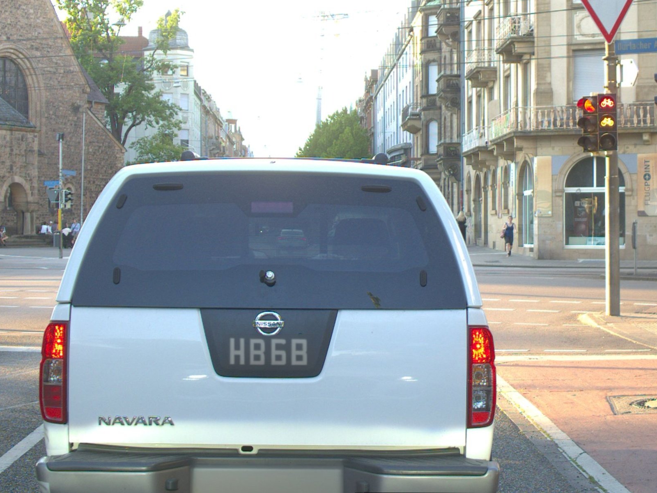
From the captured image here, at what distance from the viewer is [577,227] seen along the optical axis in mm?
51411

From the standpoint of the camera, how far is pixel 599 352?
15.1m

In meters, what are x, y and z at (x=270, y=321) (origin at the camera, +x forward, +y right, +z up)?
(5.00, -0.20, -0.26)

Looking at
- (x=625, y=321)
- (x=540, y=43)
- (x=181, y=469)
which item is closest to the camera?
(x=181, y=469)

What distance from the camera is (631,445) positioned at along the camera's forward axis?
9347 mm

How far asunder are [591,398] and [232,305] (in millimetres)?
6812

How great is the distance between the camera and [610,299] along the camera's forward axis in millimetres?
24036

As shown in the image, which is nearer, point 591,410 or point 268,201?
point 268,201

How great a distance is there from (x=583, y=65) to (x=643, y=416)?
4194 cm

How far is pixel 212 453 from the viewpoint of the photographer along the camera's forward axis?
17.4 ft

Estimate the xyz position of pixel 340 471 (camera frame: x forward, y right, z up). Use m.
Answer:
(5.22, 0.04, -0.83)

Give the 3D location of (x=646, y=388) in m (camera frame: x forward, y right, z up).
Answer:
(12.03, 2.72, -1.21)

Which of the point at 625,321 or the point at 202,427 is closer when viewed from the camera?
the point at 202,427

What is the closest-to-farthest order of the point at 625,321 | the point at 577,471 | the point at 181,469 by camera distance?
the point at 181,469 < the point at 577,471 < the point at 625,321

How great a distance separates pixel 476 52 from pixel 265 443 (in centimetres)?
7047

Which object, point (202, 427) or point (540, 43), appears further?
point (540, 43)

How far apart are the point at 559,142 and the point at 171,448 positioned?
155 ft

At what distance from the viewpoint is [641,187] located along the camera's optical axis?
50.3 metres

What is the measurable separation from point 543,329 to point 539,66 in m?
37.9

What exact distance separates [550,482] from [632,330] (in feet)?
32.9

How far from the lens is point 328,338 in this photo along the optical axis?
5185 mm

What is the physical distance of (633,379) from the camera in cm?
1271

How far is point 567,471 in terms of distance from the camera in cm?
862
